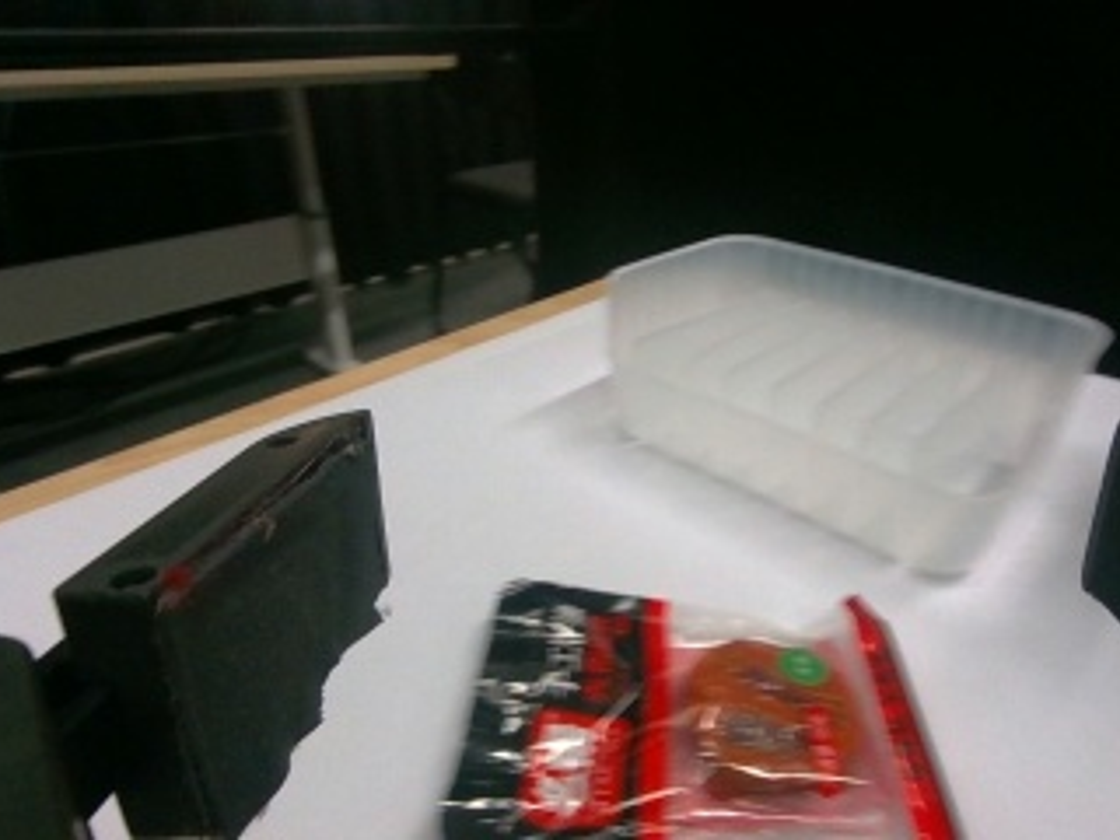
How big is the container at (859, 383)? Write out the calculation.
Actual span: about 22.2 cm
Edge pixels: (611, 345), (1039, 452)
Span in pixels = sqrt((1039 - 611)^2 + (452 - 345)^2) = 441 px
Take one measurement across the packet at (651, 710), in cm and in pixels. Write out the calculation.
Actual span: about 14.7 cm
Edge pixels: (474, 710), (911, 710)
Span in pixels = 911 - 474 = 437 px
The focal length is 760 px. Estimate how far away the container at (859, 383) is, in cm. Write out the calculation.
Depth = focal length * actual span / span in pixels = 760 * 22.2 / 441 = 38.3 cm
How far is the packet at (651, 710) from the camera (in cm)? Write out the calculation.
Depth = focal length * actual span / span in pixels = 760 * 14.7 / 437 = 25.6 cm
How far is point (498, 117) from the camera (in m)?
2.538
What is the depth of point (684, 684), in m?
0.265
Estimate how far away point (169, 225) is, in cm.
169.7
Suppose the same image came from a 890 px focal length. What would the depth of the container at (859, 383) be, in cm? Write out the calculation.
Depth = focal length * actual span / span in pixels = 890 * 22.2 / 441 = 44.8 cm
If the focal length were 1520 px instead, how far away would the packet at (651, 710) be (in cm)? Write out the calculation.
Depth = focal length * actual span / span in pixels = 1520 * 14.7 / 437 = 51.1 cm
